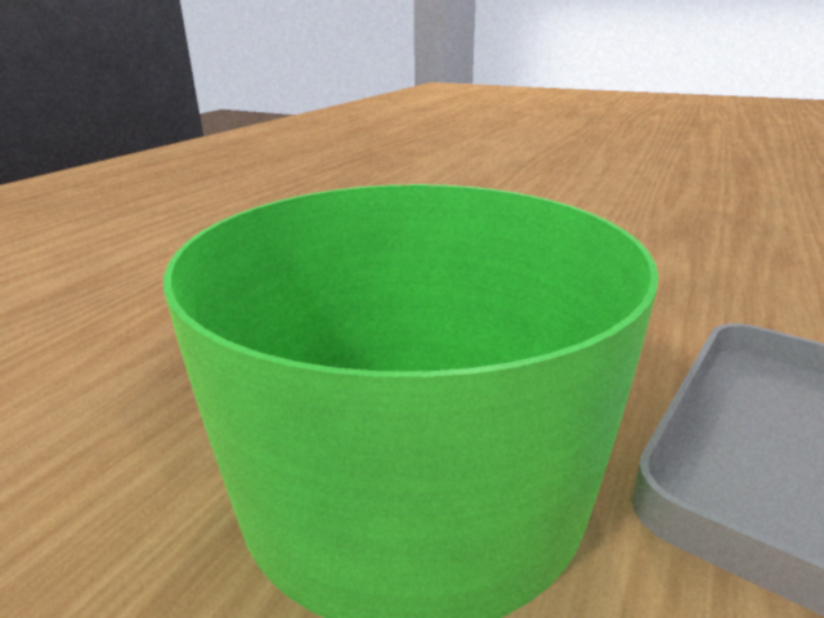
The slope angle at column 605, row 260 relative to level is 88°.
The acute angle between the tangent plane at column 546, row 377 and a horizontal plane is 88°.
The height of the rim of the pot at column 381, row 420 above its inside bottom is 95 millimetres.
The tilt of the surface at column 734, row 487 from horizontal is 0°.
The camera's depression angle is 27°.
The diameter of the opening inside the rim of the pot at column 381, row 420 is 148 millimetres.
